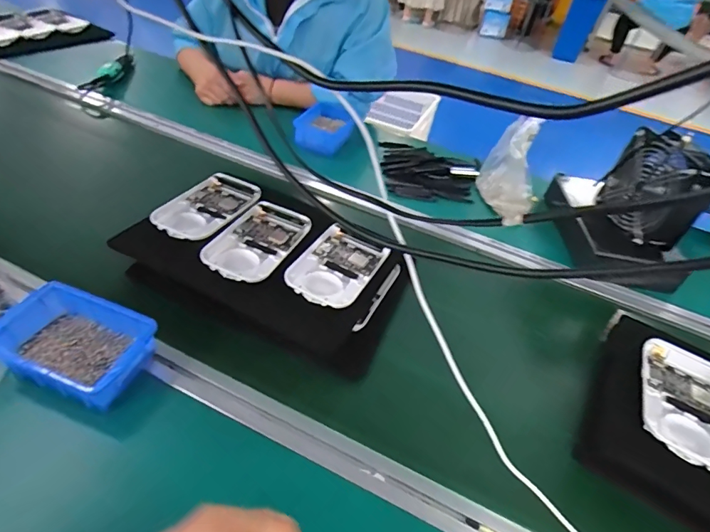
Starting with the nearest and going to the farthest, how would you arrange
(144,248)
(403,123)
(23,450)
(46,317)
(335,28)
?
1. (23,450)
2. (46,317)
3. (144,248)
4. (335,28)
5. (403,123)

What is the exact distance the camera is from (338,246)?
2.045 ft

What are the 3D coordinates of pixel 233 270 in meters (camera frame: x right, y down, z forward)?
(-0.153, 0.006, 0.544)

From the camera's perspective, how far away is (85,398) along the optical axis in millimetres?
426

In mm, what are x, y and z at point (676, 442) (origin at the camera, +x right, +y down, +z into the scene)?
(327, 181, 466)

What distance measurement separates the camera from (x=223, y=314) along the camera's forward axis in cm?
53.6

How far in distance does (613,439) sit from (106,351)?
559mm

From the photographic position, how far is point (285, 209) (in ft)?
2.167

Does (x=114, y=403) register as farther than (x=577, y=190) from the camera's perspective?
No

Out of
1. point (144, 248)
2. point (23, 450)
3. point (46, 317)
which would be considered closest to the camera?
point (23, 450)

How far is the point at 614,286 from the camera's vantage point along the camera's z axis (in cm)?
71.3

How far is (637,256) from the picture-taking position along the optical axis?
2.279 feet

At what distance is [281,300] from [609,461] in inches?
15.83

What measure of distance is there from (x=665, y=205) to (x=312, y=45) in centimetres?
74.9

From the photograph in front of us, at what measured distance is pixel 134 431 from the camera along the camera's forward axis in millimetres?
447

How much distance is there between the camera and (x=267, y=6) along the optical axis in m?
0.938

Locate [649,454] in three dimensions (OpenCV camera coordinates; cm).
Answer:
(30.7, 19.8, 47.7)

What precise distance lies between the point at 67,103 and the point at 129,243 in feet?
1.880

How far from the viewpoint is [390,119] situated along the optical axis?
1.912 m

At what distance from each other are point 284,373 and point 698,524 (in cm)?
44.7

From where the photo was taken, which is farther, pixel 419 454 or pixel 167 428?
pixel 419 454

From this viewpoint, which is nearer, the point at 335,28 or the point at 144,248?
the point at 144,248

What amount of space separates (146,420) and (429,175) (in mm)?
670
